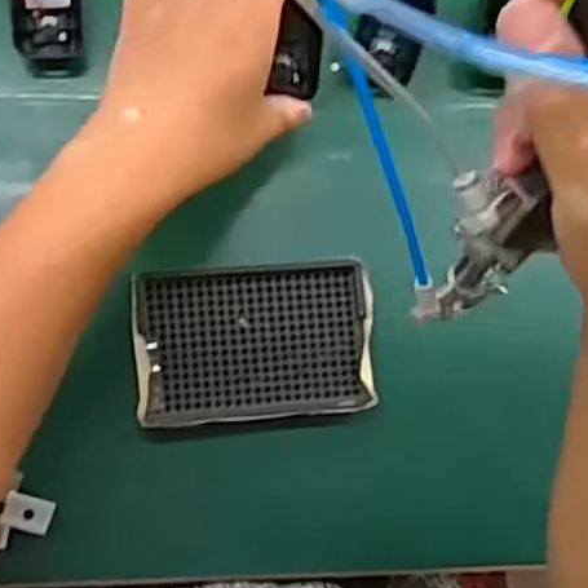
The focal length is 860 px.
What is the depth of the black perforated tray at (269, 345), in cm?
52.3
